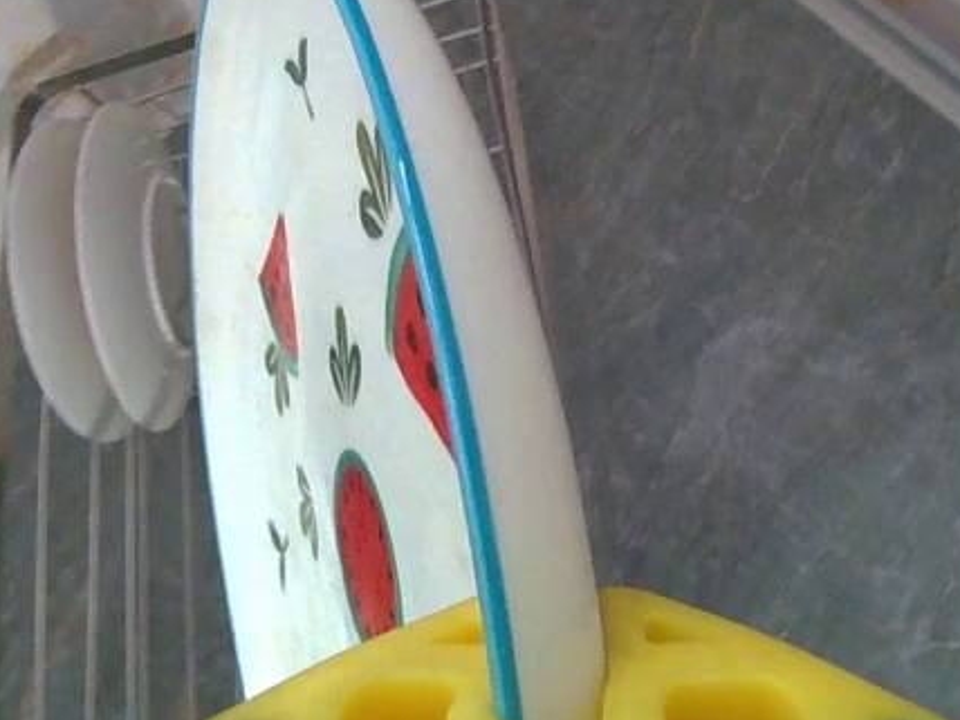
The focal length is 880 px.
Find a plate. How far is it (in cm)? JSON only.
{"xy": [43, 270], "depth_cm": 41.7}
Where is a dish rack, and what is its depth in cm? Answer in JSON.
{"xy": [102, 656], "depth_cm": 53.5}
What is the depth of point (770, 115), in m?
0.520
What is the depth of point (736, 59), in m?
0.536
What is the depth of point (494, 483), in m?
0.068
